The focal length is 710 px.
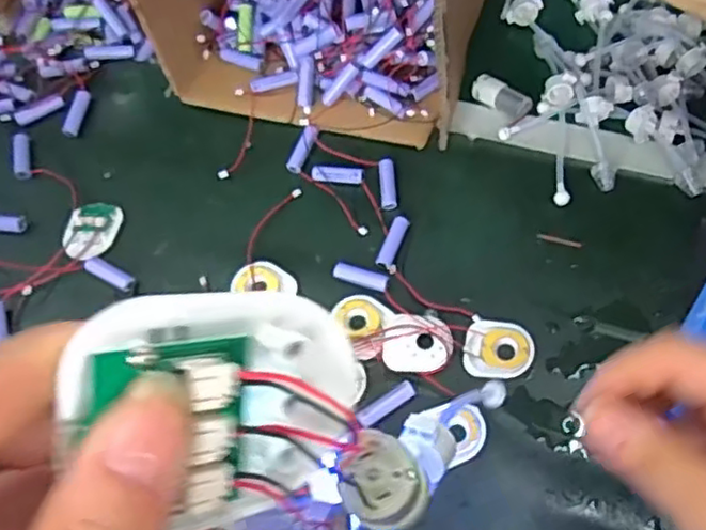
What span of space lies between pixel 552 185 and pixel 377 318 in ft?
0.69

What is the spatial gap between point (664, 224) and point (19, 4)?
76.0 centimetres

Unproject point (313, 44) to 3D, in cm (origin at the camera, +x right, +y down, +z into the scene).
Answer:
(-3.9, -22.8, 74.0)

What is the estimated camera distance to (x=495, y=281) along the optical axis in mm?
637

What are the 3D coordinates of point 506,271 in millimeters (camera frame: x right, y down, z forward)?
(142, 6, 640)

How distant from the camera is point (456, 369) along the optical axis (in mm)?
604

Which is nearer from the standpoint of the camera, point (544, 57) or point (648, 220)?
point (648, 220)

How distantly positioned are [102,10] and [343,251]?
420 millimetres

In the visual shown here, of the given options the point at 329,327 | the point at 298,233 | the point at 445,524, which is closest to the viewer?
the point at 329,327

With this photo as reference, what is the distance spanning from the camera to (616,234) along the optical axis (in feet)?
2.10

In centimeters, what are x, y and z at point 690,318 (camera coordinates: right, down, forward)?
(25.3, 4.1, 50.3)

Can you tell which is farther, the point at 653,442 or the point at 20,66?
the point at 20,66

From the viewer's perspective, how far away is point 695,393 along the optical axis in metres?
0.21

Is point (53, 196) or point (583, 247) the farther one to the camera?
point (53, 196)

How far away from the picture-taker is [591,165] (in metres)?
0.66

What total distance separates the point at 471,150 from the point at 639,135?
0.551 feet

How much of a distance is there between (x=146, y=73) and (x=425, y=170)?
346mm

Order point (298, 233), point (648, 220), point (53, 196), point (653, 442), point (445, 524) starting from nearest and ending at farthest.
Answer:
point (653, 442) → point (445, 524) → point (648, 220) → point (298, 233) → point (53, 196)

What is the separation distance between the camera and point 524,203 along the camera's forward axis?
66.6 centimetres

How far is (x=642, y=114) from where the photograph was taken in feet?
2.12

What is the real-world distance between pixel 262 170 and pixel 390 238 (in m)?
0.16

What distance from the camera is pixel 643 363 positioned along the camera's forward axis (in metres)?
0.23

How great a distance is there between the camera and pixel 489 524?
1.786ft
